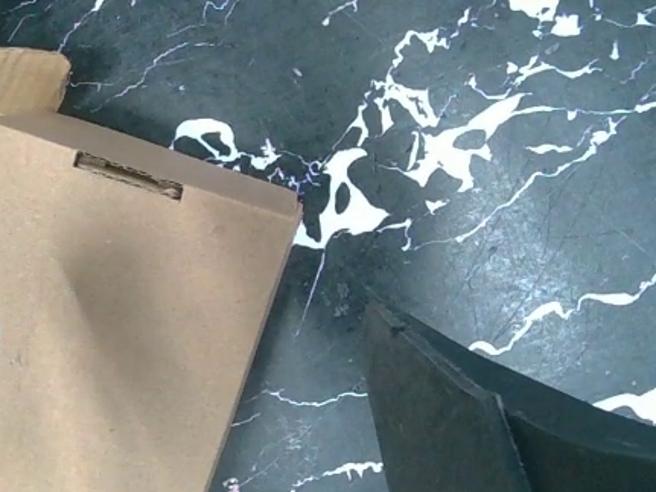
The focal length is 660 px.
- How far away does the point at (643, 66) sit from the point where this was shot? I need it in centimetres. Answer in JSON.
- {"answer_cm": 20.9}
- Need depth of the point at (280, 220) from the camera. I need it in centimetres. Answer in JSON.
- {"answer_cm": 17.0}
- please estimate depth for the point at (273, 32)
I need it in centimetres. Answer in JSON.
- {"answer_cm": 21.2}
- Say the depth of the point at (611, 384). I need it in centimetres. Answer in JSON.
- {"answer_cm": 22.5}
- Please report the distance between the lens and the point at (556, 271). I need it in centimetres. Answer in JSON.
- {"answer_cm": 22.0}
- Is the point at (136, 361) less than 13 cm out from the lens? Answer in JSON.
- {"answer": false}
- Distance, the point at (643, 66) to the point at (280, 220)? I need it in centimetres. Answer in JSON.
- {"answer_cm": 11.8}
